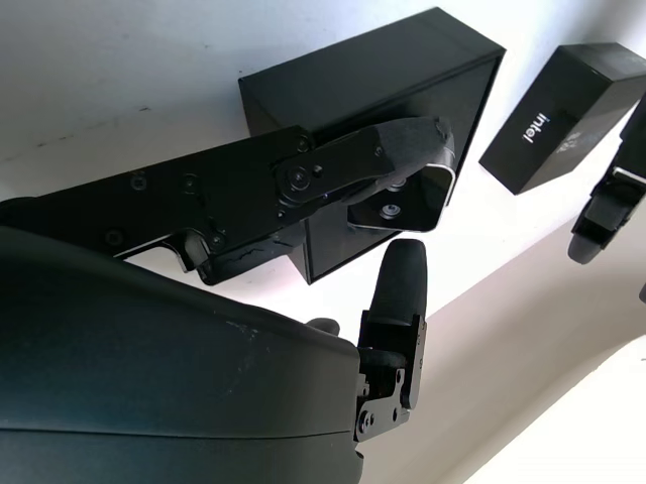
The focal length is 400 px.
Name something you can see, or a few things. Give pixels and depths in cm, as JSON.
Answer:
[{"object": "box", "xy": [403, 92], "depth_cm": 12.5}]

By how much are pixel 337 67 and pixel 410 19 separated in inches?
1.66

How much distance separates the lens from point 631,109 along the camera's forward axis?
272 millimetres

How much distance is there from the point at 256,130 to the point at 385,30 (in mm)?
61

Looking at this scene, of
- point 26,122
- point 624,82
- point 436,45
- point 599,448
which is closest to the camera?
point 26,122

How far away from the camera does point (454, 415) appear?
2.265ft

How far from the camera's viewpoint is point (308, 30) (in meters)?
0.13

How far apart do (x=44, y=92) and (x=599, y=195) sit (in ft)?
0.92

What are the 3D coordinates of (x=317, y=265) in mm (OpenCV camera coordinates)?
(-6, 10, 171)

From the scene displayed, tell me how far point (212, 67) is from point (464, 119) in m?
0.10

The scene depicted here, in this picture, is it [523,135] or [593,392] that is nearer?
[523,135]

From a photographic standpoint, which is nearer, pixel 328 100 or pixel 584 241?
pixel 328 100

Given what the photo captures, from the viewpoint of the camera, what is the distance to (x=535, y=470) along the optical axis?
633 millimetres

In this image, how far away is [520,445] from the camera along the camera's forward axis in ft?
2.13

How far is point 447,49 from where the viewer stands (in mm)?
138

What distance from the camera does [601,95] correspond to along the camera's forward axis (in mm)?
224

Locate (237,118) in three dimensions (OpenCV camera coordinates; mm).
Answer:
(-33, -44, 139)

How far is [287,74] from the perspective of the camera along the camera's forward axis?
0.13 metres
